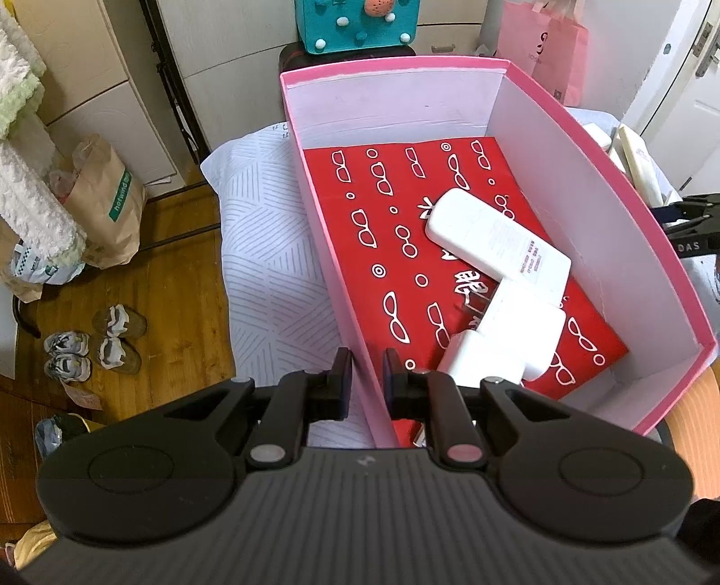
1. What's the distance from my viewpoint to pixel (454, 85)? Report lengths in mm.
Approximately 259 millimetres
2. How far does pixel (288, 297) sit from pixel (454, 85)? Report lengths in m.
Approximately 0.232 metres
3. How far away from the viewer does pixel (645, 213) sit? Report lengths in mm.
Approximately 165 millimetres
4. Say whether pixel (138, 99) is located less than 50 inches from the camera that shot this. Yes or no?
Yes
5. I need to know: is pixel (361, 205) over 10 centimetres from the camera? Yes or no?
Yes
